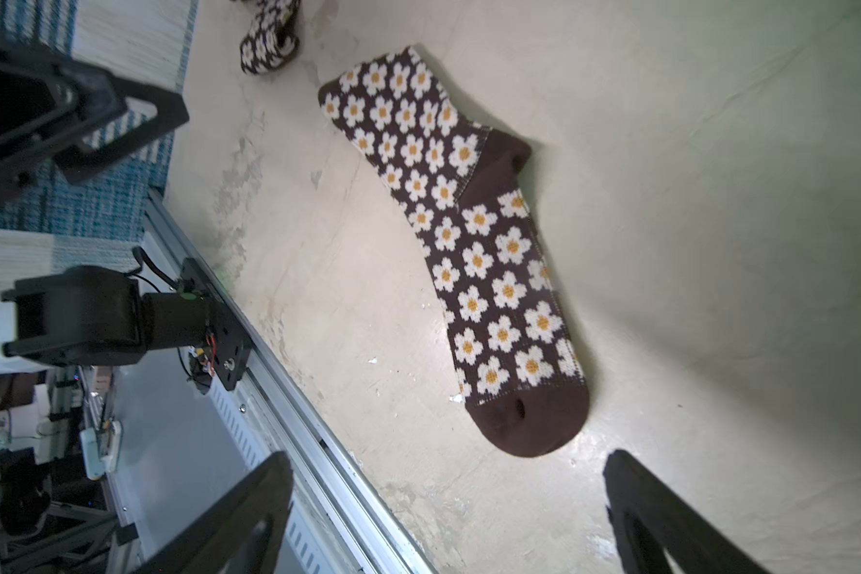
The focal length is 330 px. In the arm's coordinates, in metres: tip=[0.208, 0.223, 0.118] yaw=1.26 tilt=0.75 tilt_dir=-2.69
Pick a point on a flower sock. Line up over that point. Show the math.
Flower sock: pixel (445, 162)
Going straight down, the gripper lands at: (546, 399)
Offset right in the image: about -0.066 m
Offset up in the image: about 0.135 m
Image right, in the arm's axes = (cos(yaw), sin(yaw)) = (cos(1.26), sin(1.26)) = (0.306, 0.952)
Image up, in the arm's axes = (-sin(yaw), cos(yaw)) = (-0.952, 0.306)
Move = offset right * image right + offset up * image up = -0.066 * (0.306, 0.952) + 0.135 * (-0.952, 0.306) = (-0.149, -0.022) m
New position = tip + move = (0.208, 0.223) + (-0.149, -0.022) = (0.059, 0.201) m
Distance to move = sqrt((-0.149)^2 + (-0.022)^2) = 0.151 m
Lined up before moving (within 0.02 m)? 0.151 >= 0.02, so no
